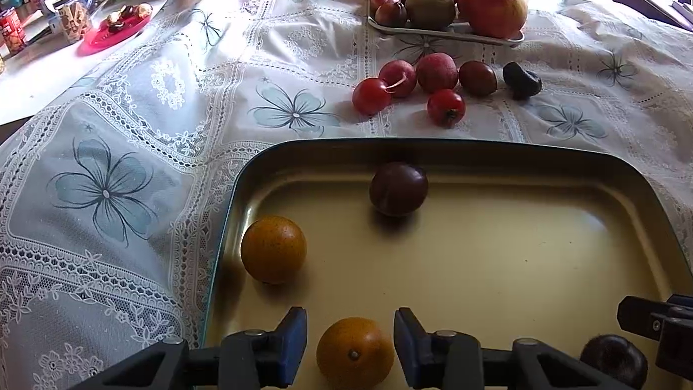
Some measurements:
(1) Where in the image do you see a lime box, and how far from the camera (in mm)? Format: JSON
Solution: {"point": null, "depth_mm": null}
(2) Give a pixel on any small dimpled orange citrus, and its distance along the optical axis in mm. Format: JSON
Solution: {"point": [355, 353], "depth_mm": 167}
